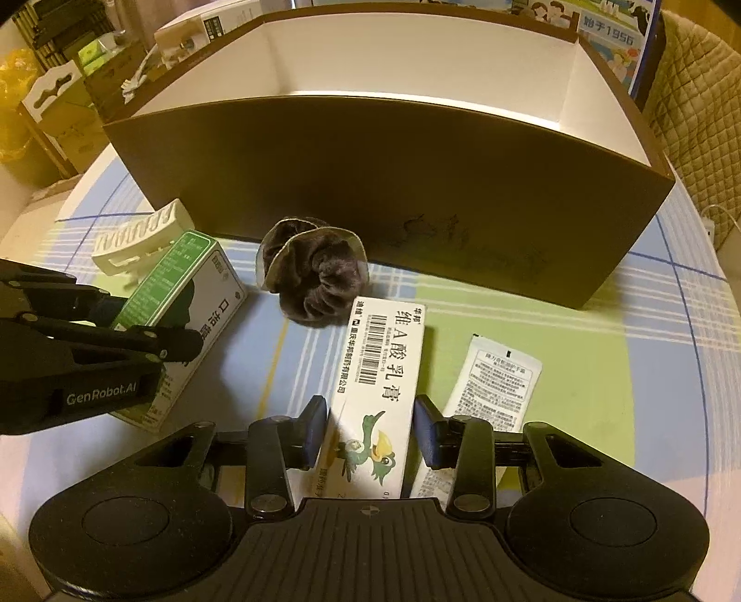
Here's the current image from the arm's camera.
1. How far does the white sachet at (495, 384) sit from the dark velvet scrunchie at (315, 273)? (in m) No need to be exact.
0.11 meters
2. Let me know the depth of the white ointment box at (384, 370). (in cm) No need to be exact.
15 centimeters
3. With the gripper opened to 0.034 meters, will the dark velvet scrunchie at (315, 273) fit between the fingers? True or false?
false
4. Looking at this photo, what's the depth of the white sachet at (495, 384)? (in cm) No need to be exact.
18 centimeters
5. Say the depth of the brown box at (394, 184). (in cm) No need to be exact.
16 centimeters
